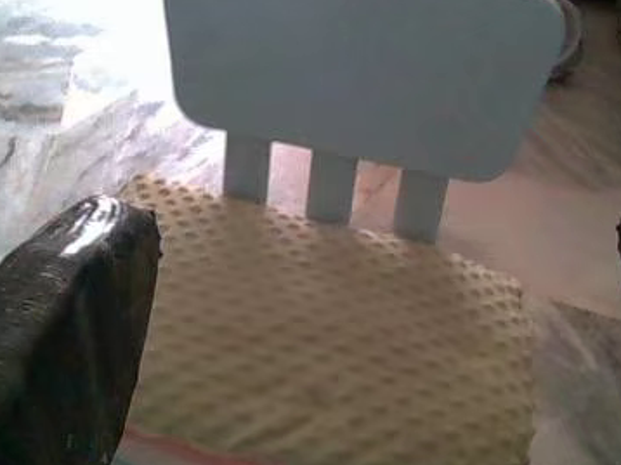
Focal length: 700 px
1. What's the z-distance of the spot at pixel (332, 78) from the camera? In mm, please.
644 mm or so.
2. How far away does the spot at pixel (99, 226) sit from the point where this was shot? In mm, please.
About 87 mm.
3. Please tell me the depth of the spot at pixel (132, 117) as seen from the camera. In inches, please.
That's 58.2 in.
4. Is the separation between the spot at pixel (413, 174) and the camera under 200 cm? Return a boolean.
true
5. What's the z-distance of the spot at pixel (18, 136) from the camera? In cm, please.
Depth: 142.4 cm.
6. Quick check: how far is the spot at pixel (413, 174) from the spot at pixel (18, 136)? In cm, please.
Roughly 102.0 cm in a straight line.
